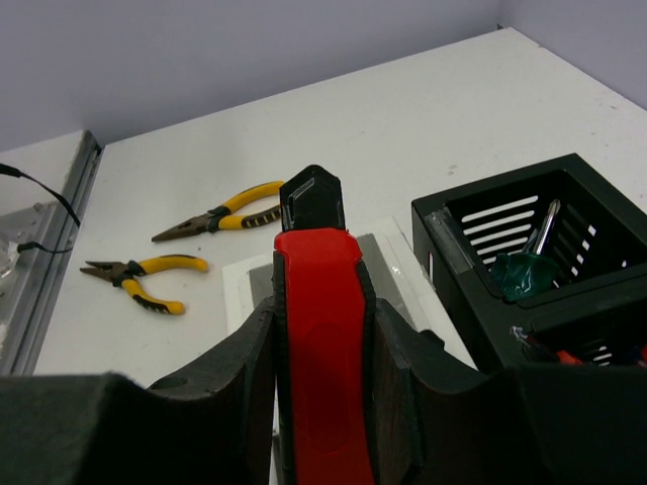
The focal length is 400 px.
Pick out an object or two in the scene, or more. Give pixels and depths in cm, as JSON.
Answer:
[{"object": "red utility knife", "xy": [316, 273], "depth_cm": 12.3}, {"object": "green-handled screwdriver", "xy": [527, 271], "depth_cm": 23.2}, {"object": "black box", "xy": [566, 216], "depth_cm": 24.0}, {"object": "white box", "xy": [243, 289], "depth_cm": 21.7}, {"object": "table", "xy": [426, 111], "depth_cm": 53.3}]

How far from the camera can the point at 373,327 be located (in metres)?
0.115

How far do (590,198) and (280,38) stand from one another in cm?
54.7

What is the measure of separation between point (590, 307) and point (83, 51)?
0.700m

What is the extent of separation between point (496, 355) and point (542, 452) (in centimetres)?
15.2

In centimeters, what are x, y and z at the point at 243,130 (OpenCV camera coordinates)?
(-12.6, -16.9, 58.6)

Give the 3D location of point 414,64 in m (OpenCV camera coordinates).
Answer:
(0.137, -0.287, 0.626)

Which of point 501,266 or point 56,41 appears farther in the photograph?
point 56,41

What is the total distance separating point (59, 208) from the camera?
522 millimetres

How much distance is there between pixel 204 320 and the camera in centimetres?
36.9

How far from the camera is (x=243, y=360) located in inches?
3.42

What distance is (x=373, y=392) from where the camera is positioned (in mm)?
106

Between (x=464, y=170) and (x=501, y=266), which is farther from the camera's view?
(x=464, y=170)

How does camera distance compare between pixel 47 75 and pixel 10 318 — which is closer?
pixel 10 318

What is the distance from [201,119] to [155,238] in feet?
0.883

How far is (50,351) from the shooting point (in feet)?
1.238

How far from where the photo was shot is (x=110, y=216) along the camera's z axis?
1.659 ft

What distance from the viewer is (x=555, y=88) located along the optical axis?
51.3cm
